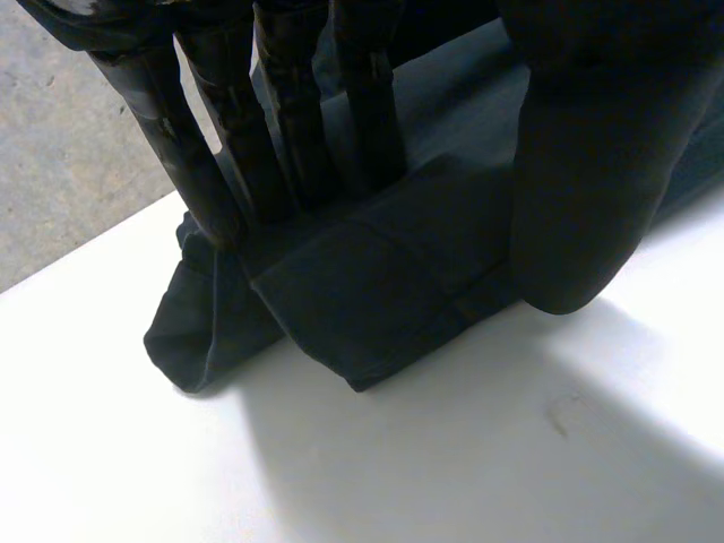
Depth reading at the spot at [127, 212]? Answer: 20.3 in
Q: distance between the spot at [108, 234] and the spot at [127, 212]? Answer: 1.7 in
How far from the camera would you say the spot at [191, 108] is? Answer: 19.9 in
Estimate how far from the lens the spot at [108, 234] is. Answer: 19.1 in
